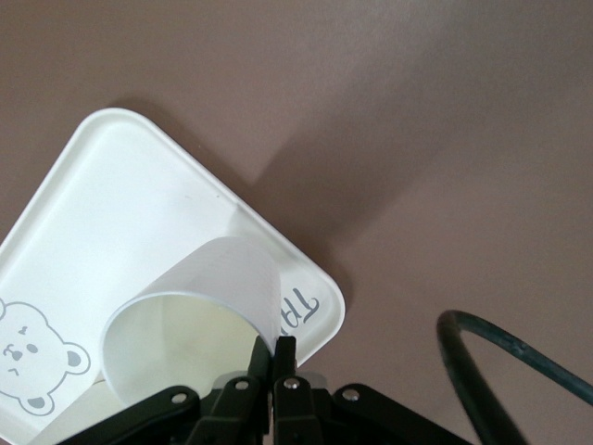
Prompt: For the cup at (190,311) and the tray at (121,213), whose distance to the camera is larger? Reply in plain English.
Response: the tray

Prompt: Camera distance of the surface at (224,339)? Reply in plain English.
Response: Depth: 0.197 m.

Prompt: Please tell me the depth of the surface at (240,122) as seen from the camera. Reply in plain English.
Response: About 0.230 m.

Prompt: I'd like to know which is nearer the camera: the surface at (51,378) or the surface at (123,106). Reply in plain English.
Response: The surface at (123,106), by the look of it.

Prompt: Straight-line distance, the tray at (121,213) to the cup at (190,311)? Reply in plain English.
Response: Around 0.101 m.

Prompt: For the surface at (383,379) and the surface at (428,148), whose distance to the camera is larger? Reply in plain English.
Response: That would be the surface at (383,379).

